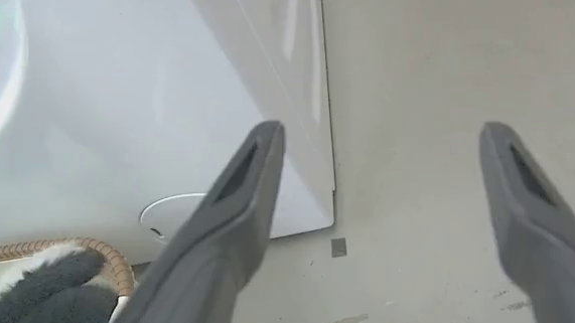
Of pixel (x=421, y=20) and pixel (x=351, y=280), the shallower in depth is pixel (x=351, y=280).
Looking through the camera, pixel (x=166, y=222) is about 19 inches away.
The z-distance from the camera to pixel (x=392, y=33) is 27 inches.
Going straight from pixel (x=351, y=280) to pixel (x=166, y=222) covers 8 inches.
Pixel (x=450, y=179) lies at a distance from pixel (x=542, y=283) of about 19 inches.
